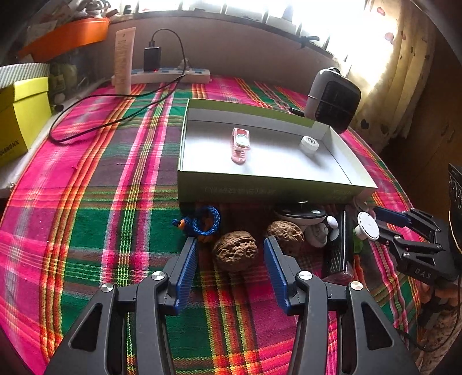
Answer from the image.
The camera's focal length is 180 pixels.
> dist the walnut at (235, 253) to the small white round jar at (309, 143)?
Roughly 19.7 cm.
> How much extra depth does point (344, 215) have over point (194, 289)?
Roughly 3.6 cm.
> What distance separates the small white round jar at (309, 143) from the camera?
Roughly 22.8 cm.
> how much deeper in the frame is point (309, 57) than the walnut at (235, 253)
Roughly 36.6 cm.
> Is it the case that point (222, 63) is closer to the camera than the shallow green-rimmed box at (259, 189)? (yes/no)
No.
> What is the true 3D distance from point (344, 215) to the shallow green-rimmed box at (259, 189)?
Roughly 8.7 cm.
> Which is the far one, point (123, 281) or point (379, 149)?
Point (379, 149).
